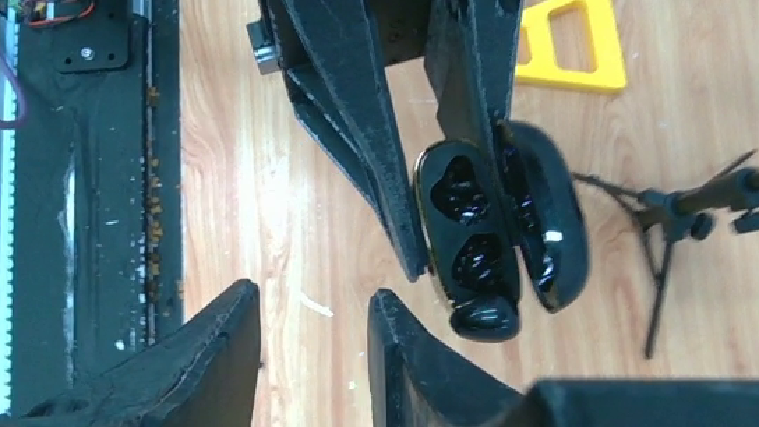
From this photo, how wide is the protruding earbud at x=486, y=317?
1.3 cm
How long does the protruding earbud at x=486, y=317 measure from end to end?
1.8 cm
How far away from the viewer does the case at x=476, y=229 sit?
16.6 cm
I'd like the distance from the camera to the protruding earbud at x=486, y=317.
16.1 cm
